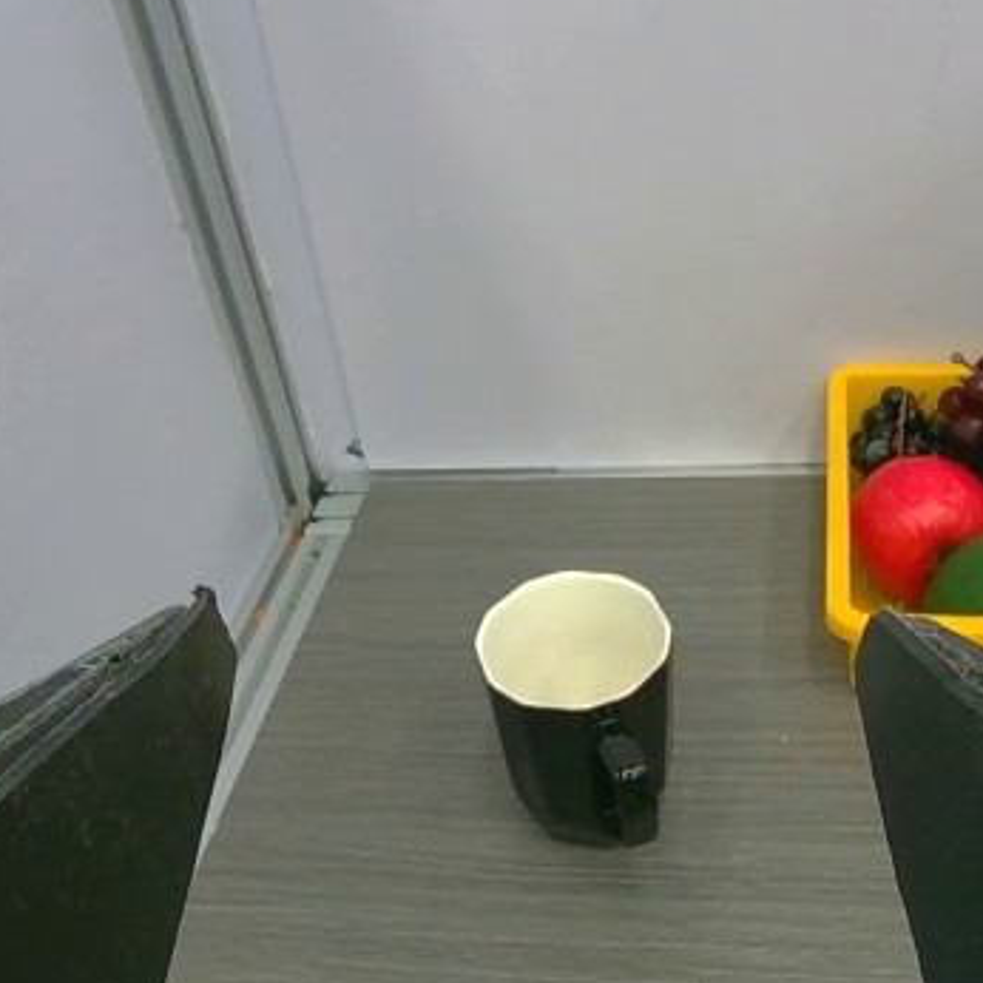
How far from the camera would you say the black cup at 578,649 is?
51.2 centimetres or so.
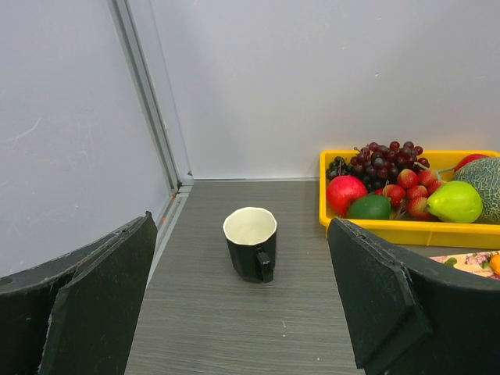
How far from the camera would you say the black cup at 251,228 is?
51.2 centimetres or so.
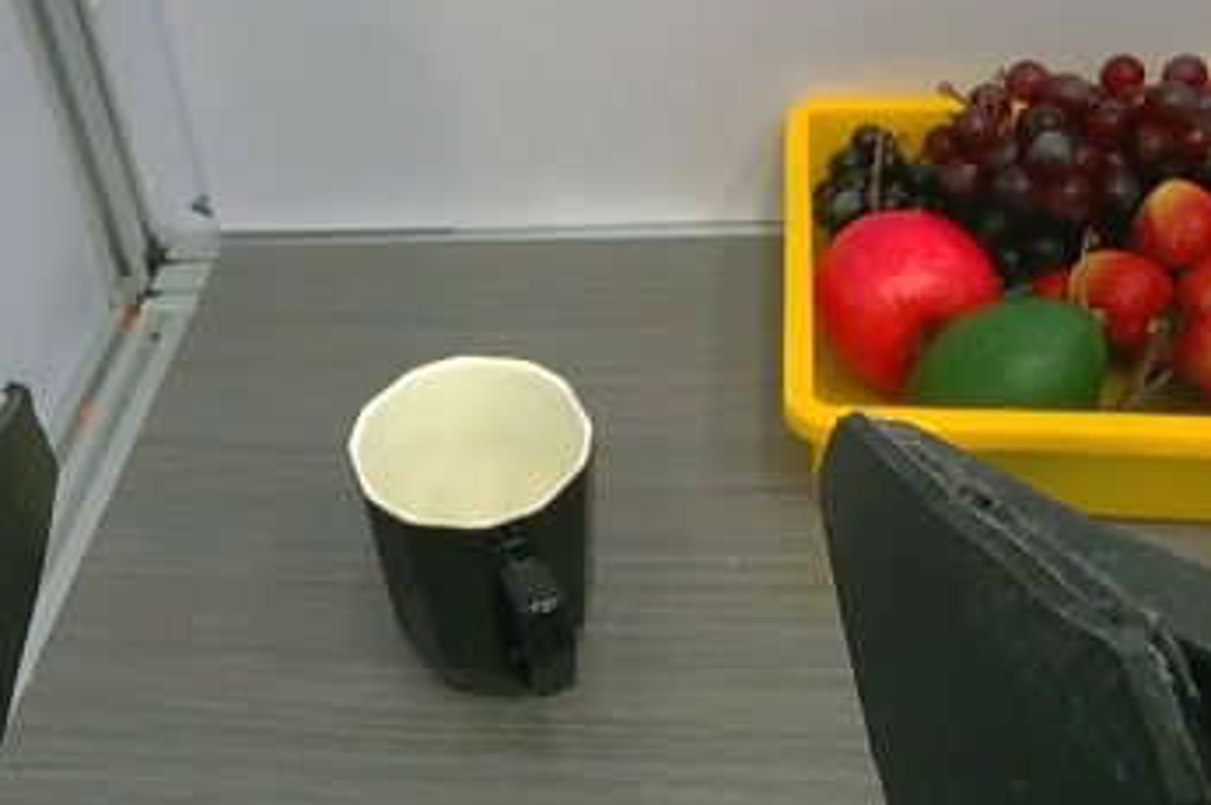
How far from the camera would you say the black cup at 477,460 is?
51.1 centimetres or so.
